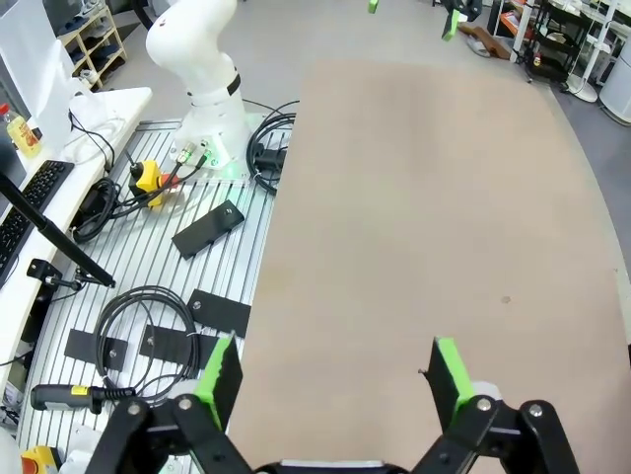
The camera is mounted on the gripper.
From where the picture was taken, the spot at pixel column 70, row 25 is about 1.91 metres away.
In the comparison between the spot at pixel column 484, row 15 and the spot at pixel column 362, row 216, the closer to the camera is the spot at pixel column 362, row 216.
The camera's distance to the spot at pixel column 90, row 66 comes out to 2.21 metres.
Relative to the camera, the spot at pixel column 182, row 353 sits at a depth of 0.56 metres.
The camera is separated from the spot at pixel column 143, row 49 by 2.74 metres.
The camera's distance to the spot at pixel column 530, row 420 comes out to 0.08 metres.
